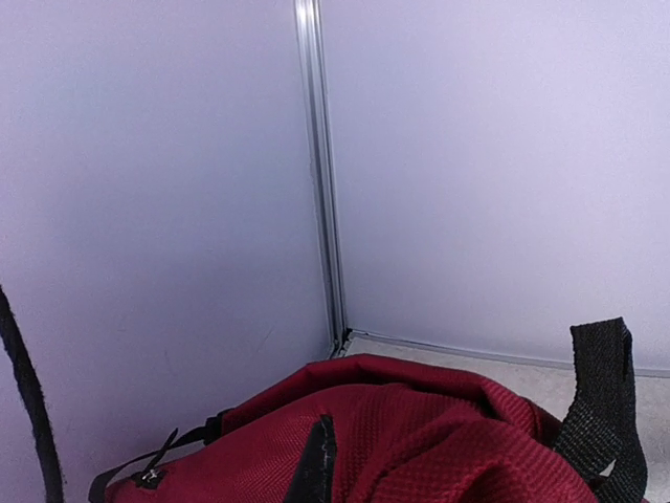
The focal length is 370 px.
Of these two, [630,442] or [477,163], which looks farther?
[477,163]

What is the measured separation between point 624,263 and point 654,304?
13.0 centimetres

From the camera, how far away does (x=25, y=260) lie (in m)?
0.201

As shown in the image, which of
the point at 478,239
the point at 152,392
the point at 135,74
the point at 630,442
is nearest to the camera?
the point at 630,442

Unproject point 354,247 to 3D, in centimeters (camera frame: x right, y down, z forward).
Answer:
(3.6, -0.8, 72.3)

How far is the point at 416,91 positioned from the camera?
53.1 cm

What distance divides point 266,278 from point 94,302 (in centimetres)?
29.0

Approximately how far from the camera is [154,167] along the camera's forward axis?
31.3cm

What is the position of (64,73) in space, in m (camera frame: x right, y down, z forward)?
(-0.205, -0.135, 0.204)

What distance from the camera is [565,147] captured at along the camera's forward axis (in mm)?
483

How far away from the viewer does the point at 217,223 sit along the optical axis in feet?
1.361

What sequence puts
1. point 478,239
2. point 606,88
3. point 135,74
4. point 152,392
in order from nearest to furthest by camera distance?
point 135,74 < point 152,392 < point 606,88 < point 478,239

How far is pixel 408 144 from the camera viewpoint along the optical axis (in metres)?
0.580

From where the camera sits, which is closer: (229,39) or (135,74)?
(135,74)

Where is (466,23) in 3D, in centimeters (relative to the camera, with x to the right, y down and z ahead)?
(19.1, -33.5, 44.8)

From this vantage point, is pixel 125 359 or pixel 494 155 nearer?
pixel 125 359

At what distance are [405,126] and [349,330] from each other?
1.564 ft

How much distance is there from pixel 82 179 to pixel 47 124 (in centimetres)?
5.5

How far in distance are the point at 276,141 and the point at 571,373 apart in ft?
2.296

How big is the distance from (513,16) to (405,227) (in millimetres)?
406

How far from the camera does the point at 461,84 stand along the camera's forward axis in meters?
0.501

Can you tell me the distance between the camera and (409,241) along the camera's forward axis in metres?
0.671

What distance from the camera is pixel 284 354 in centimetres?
61.2
